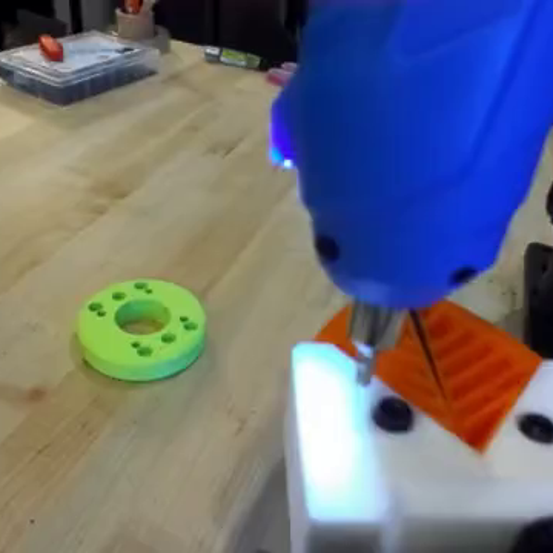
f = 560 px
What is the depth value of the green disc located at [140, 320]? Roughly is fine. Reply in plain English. Measured from the camera, the green disc located at [140, 320] is 0.41m away.
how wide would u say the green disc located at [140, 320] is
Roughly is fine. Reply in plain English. The true width of the green disc located at [140, 320] is 0.08m.
